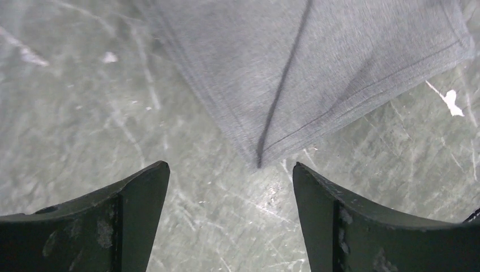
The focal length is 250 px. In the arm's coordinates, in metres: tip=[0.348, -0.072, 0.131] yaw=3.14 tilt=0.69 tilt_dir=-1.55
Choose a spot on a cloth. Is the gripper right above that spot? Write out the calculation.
Cloth: pixel (288, 76)
Spot straight below the gripper: (236, 132)
Error right in the image ≈ 0.054 m
Error up in the image ≈ 0.059 m
Image right, in the arm's axes = (cos(yaw), sin(yaw)) = (cos(3.14), sin(3.14)) = (-1.000, 0.002)
Image up, in the arm's axes = (-sin(yaw), cos(yaw)) = (-0.002, -1.000)
Move = error right × image right + error up × image up = 0.054 × (-1.000, 0.002) + 0.059 × (-0.002, -1.000) = (-0.054, -0.059) m
Target = tip + move = (0.348, -0.072) + (-0.054, -0.059) = (0.294, -0.131) m
Length of the move = √((-0.054)² + (-0.059)²) = 0.080 m
Lined up (within 0.02 m)? 0.080 ≥ 0.02, so no
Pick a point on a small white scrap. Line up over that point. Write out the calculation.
Small white scrap: pixel (449, 98)
Spot straight below the gripper: (236, 132)
Error right in the image ≈ 0.226 m
Error up in the image ≈ 0.038 m
Image right, in the arm's axes = (cos(yaw), sin(yaw)) = (cos(3.14), sin(3.14)) = (-1.000, 0.002)
Image up, in the arm's axes = (-sin(yaw), cos(yaw)) = (-0.002, -1.000)
Move = error right × image right + error up × image up = 0.226 × (-1.000, 0.002) + 0.038 × (-0.002, -1.000) = (-0.226, -0.038) m
Target = tip + move = (0.348, -0.072) + (-0.226, -0.038) = (0.122, -0.110) m
Length of the move = √((-0.226)² + (-0.038)²) = 0.229 m
Lined up before moving (within 0.02 m)? 0.229 ≥ 0.02, so no
